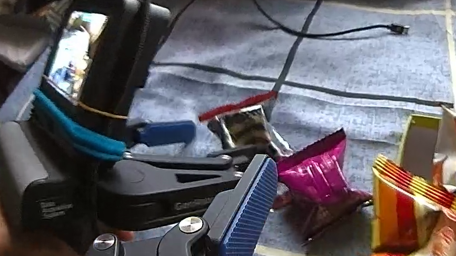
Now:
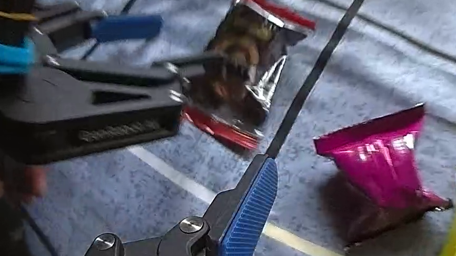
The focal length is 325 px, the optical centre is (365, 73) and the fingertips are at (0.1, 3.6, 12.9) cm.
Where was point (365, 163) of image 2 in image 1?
[303, 177]
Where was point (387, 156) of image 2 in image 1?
[318, 168]
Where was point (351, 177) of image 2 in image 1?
[295, 188]
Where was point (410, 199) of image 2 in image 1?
[340, 196]
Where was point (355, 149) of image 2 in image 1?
[295, 169]
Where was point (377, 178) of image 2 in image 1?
[313, 184]
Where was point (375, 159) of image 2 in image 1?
[310, 172]
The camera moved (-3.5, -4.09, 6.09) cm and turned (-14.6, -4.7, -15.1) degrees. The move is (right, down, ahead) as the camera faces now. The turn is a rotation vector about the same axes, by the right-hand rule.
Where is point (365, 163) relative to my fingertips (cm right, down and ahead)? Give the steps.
In image 1: (303, 177)
Lens distortion: small
With the camera's turn undone = (303, 177) rotated by (14.6, 4.7, 15.1) degrees = (319, 76)
Parallax in y = 76 - 163 = -87 px
Pixels from centre = 76 - 73 = 3 px
Depth = (focal length × move down - pixels from centre × move ahead) / parallax = (325 × (-4.09) - 3 × 6.09) / (-87) = (-1329.25 - 18.27) / (-87) = -1347.52 / (-87) = 15.5 cm
Right of the camera = (x - centre x) × depth / focal length = (365 - 365) × 15.5 / 325 = 0.0 cm
Down from the camera = (y - centre y) × depth / focal length = (163 - 73) × 15.5 / 325 = 4.3 cm
From the fingertips = (right, down, depth) - fingertips = (0.0, 4.3, 15.5) - (0.1, 3.6, 12.9) = (-0.1, 0.7, 2.6) cm
Between the fingers? no
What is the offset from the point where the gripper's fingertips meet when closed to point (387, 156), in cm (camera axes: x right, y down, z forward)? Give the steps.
In image 1: (318, 168)
Lens distortion: small
With the camera's turn undone = (318, 168) rotated by (14.6, 4.7, 15.1) degrees = (335, 72)
Parallax in y = 72 - 156 = -84 px
Pixels from centre = 72 - 73 = -1 px
Depth = (focal length × move down - pixels from centre × move ahead) / parallax = (325 × (-4.09) - (-1) × 6.09) / (-84) = (-1329.25 - (-6.09)) / (-84) = -1323.16 / (-84) = 15.8 cm
Right of the camera = (x - centre x) × depth / focal length = (387 - 365) × 15.8 / 325 = 1.1 cm
Down from the camera = (y - centre y) × depth / focal length = (156 - 73) × 15.8 / 325 = 4.0 cm
From the fingertips = (right, down, depth) - fingertips = (1.1, 4.0, 15.8) - (0.1, 3.6, 12.9) = (1.0, 0.4, 2.9) cm
Between the fingers? no
